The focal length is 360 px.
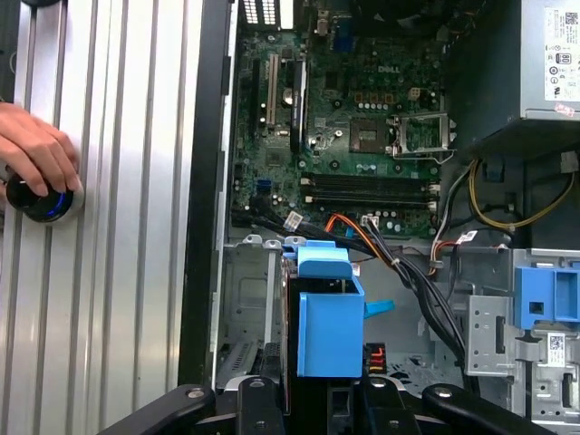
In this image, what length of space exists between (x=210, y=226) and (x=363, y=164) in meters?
0.229

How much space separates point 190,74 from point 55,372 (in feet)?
1.332

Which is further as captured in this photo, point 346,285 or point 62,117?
point 62,117

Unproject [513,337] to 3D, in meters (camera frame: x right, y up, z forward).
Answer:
(0.173, -0.089, 0.273)

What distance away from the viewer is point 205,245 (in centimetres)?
26.7

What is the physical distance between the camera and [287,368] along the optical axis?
0.114 m

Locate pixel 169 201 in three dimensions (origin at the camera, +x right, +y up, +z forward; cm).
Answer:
(-14.8, 2.5, 44.8)

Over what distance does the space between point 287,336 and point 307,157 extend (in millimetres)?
333

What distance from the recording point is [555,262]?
274 mm

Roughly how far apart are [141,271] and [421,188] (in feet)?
1.157

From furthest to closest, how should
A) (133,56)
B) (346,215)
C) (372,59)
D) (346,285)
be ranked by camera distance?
(133,56) > (372,59) > (346,215) > (346,285)

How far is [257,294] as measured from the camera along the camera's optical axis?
0.433 metres

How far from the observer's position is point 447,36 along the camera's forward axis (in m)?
0.402

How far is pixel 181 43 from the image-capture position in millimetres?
462

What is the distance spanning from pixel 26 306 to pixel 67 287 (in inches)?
2.17

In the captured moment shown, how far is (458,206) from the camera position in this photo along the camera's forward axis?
1.416ft

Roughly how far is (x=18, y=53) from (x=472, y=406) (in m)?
0.608

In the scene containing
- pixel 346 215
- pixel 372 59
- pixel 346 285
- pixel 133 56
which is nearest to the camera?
pixel 346 285

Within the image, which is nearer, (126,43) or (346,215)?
(346,215)

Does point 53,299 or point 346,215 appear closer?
point 346,215

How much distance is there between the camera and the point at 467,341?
275 millimetres

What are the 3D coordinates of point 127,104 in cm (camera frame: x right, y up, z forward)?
(-20.5, 15.0, 45.7)

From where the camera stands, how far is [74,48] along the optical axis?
1.519 ft
